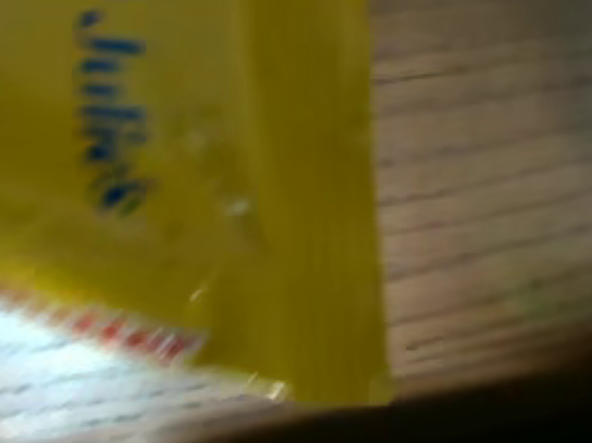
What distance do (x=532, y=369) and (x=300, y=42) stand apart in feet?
0.338

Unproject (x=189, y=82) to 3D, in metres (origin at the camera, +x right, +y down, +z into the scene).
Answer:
(-0.011, -0.014, 0.077)

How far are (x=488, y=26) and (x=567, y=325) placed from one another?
7.0 cm

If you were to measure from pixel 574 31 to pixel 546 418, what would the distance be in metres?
0.091

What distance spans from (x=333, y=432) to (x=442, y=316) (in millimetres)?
33

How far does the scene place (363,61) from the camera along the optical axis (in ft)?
0.287

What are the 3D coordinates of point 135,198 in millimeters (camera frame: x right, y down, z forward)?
(-15, -2, 70)

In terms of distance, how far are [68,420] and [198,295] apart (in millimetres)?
74

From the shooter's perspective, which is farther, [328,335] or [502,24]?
[502,24]

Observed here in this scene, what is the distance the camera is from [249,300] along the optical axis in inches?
2.88

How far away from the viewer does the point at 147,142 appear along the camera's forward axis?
2.85 inches

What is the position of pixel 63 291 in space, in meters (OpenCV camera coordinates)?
(-0.020, 0.006, 0.065)

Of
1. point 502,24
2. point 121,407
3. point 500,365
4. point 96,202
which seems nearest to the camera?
point 96,202

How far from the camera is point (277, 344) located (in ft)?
0.243

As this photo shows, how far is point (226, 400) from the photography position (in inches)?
5.50

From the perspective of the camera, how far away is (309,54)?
0.085 metres

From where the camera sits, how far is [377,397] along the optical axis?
0.079 m

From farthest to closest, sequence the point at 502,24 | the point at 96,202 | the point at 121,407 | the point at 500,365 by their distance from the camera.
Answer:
the point at 500,365, the point at 121,407, the point at 502,24, the point at 96,202

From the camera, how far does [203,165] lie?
7.4cm

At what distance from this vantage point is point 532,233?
13.7cm

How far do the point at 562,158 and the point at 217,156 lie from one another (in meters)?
0.077

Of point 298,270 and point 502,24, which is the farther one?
point 502,24

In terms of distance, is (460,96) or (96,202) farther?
(460,96)
